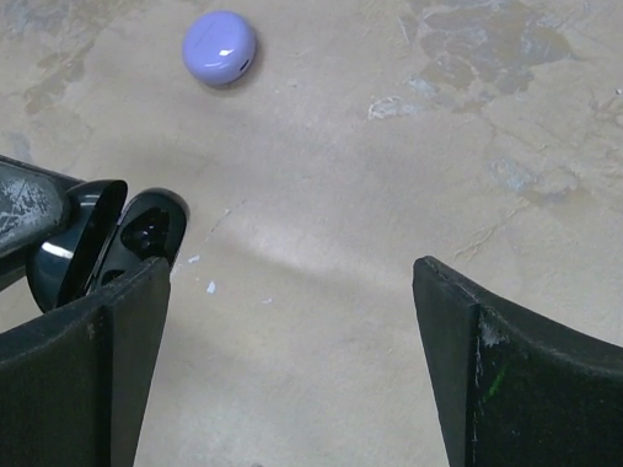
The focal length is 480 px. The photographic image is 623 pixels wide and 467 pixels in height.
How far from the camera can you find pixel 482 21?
0.929 ft

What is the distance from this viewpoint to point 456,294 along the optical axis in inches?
4.47

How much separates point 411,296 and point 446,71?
0.13 meters

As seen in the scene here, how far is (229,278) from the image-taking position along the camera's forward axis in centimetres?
29.3

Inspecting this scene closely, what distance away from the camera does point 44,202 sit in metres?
0.13

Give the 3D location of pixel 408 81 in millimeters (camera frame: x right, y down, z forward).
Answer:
(58, -91, 288)

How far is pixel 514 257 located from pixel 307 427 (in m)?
0.14

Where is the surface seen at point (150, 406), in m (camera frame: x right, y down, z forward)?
(-0.098, 0.104, 0.291)

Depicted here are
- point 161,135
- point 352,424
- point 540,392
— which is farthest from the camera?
point 161,135

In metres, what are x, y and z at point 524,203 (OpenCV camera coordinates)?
(0.113, -0.016, 0.260)

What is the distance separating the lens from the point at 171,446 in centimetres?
28.3

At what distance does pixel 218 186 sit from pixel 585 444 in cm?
26.6

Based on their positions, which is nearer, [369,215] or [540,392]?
[540,392]

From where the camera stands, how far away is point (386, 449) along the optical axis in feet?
0.84

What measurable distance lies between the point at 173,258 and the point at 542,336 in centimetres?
10.8

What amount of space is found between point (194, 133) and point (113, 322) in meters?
0.23

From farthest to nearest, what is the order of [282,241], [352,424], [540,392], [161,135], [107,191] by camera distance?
[161,135]
[282,241]
[352,424]
[107,191]
[540,392]

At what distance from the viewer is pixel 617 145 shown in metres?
0.25

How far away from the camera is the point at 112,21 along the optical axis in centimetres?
35.4

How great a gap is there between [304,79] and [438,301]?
0.709ft

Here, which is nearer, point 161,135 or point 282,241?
point 282,241

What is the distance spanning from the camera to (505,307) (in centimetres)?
10.3

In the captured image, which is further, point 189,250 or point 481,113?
point 189,250
